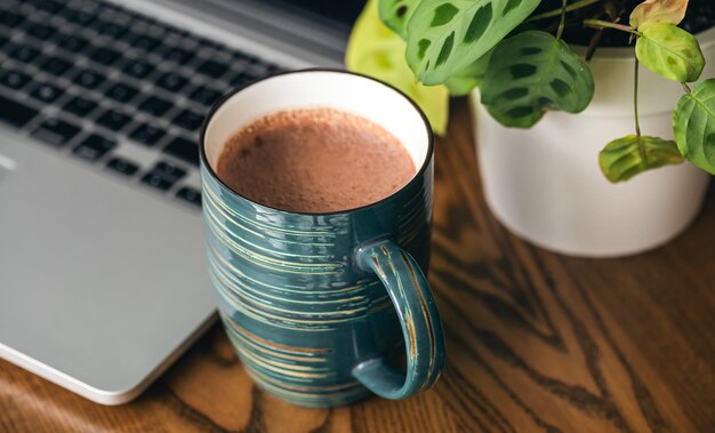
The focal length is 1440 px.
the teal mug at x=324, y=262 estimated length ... 12.6 centimetres.
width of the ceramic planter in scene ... 11.3 centimetres.
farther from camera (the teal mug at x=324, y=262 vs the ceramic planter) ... The ceramic planter.
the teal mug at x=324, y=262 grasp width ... 8.3 centimetres.
